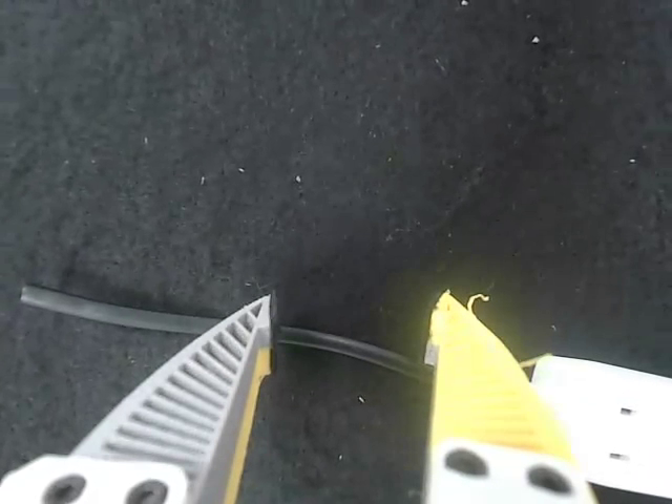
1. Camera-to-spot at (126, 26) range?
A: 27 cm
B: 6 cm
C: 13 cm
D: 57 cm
C
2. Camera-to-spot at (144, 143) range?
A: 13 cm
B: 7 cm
A
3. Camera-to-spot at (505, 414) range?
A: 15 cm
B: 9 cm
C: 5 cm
B
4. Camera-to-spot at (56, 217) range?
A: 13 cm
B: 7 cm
A
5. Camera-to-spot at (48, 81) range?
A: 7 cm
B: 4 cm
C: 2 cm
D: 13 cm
D
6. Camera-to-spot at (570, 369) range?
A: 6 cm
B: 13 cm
B
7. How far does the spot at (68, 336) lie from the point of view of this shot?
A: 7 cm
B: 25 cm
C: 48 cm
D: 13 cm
D
